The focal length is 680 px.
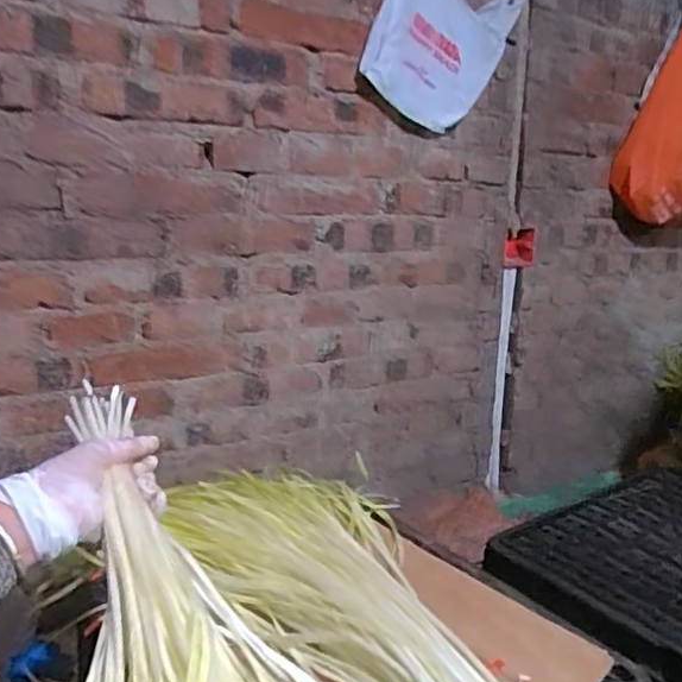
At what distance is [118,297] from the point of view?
1.058 m

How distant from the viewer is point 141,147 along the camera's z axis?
103.8cm

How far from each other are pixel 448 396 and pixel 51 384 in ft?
2.577

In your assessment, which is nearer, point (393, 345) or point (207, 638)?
point (207, 638)

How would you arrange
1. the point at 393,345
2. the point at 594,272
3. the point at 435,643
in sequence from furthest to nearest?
the point at 594,272
the point at 393,345
the point at 435,643

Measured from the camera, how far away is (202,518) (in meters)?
0.781

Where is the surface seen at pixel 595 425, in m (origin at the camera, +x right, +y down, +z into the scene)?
(0.690, 0.230, 1.791)

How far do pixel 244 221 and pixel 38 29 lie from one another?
37.1 centimetres

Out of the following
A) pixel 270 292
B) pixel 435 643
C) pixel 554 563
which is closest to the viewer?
pixel 435 643

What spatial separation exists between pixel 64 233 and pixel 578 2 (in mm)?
1164

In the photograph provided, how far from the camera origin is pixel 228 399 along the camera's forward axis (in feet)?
3.901

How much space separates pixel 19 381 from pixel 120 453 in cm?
53.0

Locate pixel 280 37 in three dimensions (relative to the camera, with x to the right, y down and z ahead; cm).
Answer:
(-9.2, -47.8, 112.1)

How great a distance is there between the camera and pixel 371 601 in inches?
24.93

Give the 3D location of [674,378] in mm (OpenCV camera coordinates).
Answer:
(920, 104, 1819)

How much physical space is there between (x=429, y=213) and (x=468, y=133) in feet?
0.588

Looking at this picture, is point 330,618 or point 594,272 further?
point 594,272

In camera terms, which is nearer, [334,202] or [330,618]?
[330,618]

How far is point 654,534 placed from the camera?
3.243ft

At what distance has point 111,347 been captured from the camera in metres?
1.070

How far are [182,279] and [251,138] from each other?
0.250 meters

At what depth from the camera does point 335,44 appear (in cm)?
116.9

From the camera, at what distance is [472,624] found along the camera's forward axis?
2.265 feet
